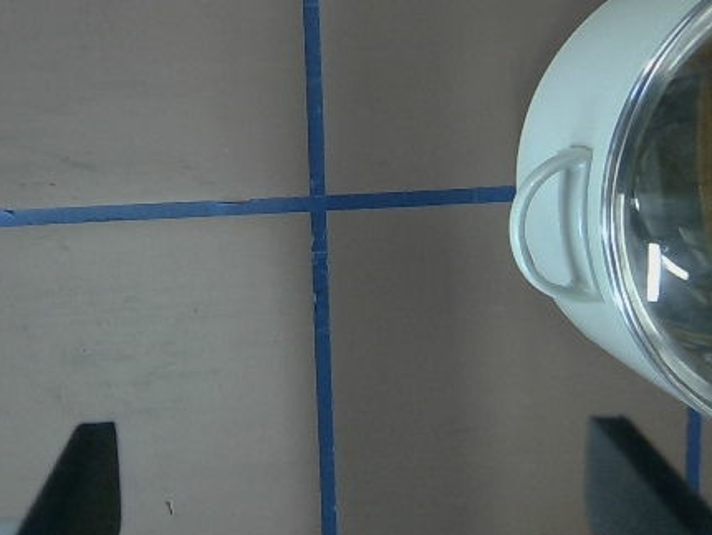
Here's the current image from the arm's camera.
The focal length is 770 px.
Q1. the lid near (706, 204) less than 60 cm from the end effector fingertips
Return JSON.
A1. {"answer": true}

